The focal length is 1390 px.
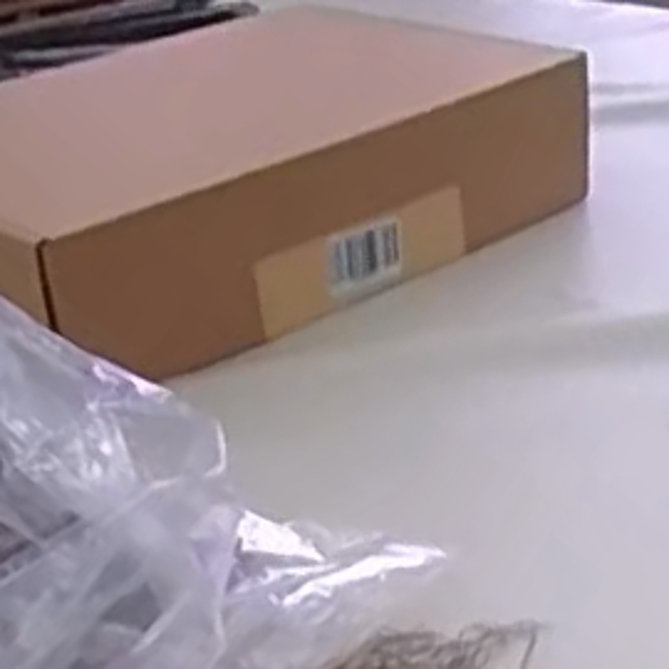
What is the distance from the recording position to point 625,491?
0.545 meters

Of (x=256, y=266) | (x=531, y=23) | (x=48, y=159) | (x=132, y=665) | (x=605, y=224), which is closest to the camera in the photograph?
(x=132, y=665)

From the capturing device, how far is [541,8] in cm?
123.9

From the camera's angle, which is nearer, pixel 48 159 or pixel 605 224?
pixel 605 224

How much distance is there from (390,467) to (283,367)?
0.112m

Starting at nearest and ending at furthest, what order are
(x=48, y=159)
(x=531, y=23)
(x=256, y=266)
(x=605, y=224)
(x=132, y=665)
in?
(x=132, y=665), (x=256, y=266), (x=605, y=224), (x=48, y=159), (x=531, y=23)

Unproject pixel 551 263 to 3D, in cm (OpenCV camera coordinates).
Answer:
(11.9, -3.8, 76.6)

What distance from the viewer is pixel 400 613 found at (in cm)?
47.3

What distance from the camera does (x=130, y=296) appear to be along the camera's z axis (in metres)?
0.641

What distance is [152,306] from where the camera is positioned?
0.652 meters

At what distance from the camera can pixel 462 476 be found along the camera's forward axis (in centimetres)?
54.3

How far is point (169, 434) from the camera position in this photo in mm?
436

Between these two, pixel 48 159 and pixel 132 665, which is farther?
pixel 48 159

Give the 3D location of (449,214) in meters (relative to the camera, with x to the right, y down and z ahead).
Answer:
(0.063, -0.065, 0.771)

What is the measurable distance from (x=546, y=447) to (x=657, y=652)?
0.110m

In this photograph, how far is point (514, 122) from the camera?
785 mm

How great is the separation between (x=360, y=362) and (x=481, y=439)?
0.091m

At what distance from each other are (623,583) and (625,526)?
2.9 cm

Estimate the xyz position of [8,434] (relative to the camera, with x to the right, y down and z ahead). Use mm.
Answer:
(-102, 32, 444)

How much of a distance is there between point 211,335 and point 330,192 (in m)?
0.094

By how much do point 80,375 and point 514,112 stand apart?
1.304ft

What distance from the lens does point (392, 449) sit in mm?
556
